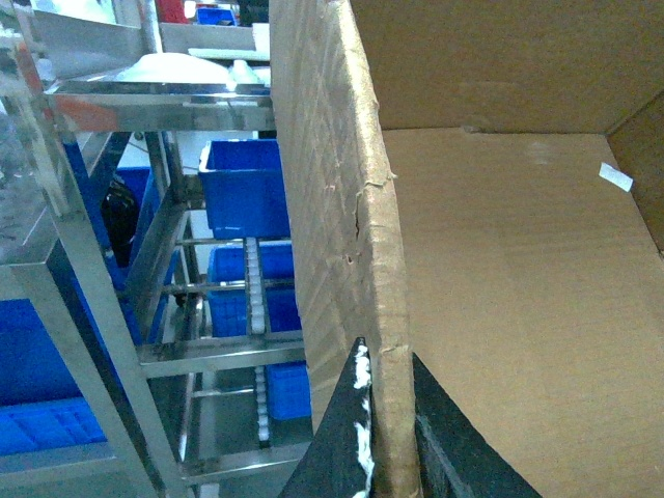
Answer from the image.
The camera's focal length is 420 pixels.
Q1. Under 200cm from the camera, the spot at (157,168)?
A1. Yes.

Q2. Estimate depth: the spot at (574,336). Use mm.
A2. Approx. 290mm.

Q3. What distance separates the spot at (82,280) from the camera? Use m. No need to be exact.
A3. Approx. 0.49m.

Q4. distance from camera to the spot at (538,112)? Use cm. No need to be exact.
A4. Approx. 34cm.

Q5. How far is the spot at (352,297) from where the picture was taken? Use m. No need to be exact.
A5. Approx. 0.10m.

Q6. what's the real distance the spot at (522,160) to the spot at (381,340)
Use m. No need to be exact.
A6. Approx. 0.32m.

